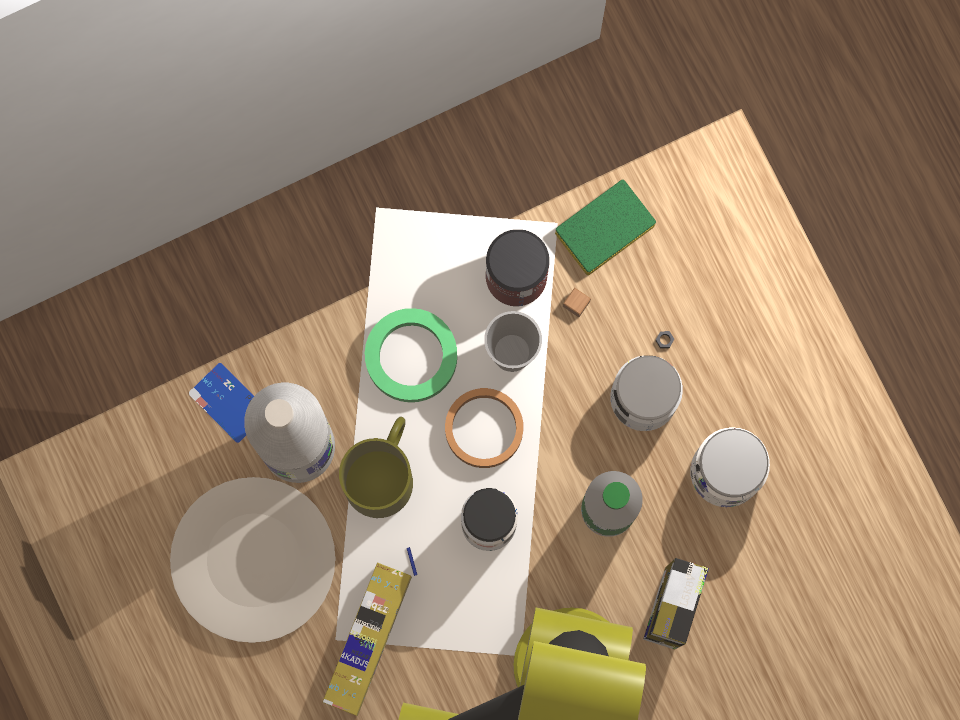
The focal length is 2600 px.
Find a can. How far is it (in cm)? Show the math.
Location: (517, 267)
Edges: (486, 267), (548, 267)
Apparent size = 548 - 486 = 62 px
True size ≈ 7.2 cm
Distance from the camera = focal length × true size / apparent size = 2600 × 7.2 / 62 = 301.9 cm
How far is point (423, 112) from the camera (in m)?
3.885
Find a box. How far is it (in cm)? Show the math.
Location: (367, 639)
Edges: (340, 708), (394, 569)
Apparent size = √((394 - 340)² + (708 - 569)²) = 149 px
True size ≈ 17.2 cm
Distance from the camera = focal length × true size / apparent size = 2600 × 17.2 / 149 = 300.1 cm
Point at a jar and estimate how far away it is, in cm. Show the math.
Location: (730, 467)
Edges: (701, 496), (758, 438)
Apparent size = √((758 - 701)² + (496 - 438)²) = 81 px
True size ≈ 9.9 cm
Distance from the camera = focal length × true size / apparent size = 2600 × 9.9 / 81 = 317.8 cm
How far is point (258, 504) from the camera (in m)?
3.077
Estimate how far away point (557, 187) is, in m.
3.924
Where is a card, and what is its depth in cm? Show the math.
Location: (224, 400)
Edges: (213, 417), (244, 386)
Apparent size = √((244 - 213)² + (417 - 386)²) = 44 px
True size ≈ 5.2 cm
Distance from the camera = focal length × true size / apparent size = 2600 × 5.2 / 44 = 307.3 cm
